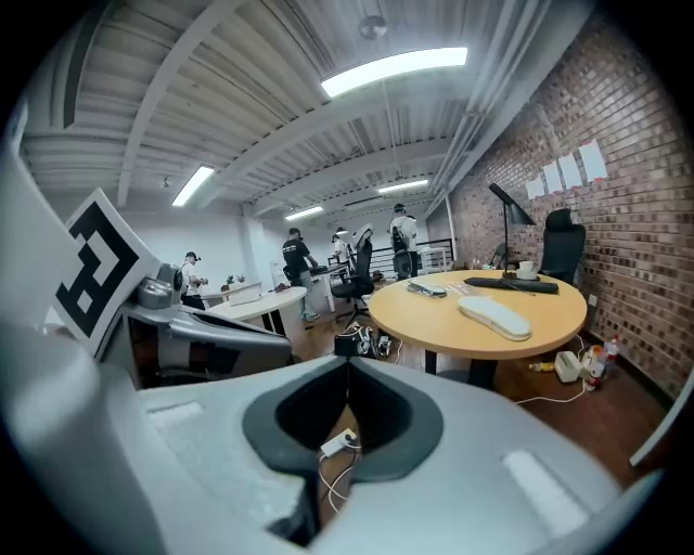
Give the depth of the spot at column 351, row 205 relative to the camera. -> 17.3 feet
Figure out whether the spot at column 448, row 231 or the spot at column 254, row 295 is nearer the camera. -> The spot at column 254, row 295
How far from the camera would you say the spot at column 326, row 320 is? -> 8.6 feet
